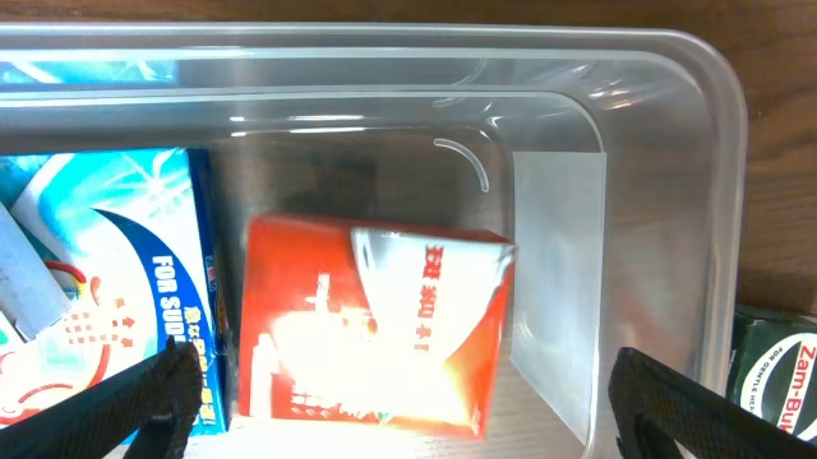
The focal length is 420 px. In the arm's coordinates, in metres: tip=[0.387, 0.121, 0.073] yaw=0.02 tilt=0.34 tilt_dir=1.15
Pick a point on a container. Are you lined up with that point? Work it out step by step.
Container: at (350, 128)
Where the gripper would land: (388, 325)
Error right in the image ≈ -0.010 m
Error up in the image ≈ 0.065 m
Image right, in the arm's axes = (cos(yaw), sin(yaw)) = (cos(0.02), sin(0.02)) = (1.000, 0.020)
Image up, in the arm's axes = (-sin(yaw), cos(yaw)) = (-0.020, 1.000)
Move = error right × image right + error up × image up = -0.010 × (1.000, 0.020) + 0.065 × (-0.020, 1.000) = (-0.011, 0.065) m
Target = tip + move = (0.387, 0.121) + (-0.011, 0.065) = (0.376, 0.186) m
Length of the move = √((-0.011)² + 0.065²) = 0.066 m
Lined up (within 0.02 m)? 0.066 ≥ 0.02, so no
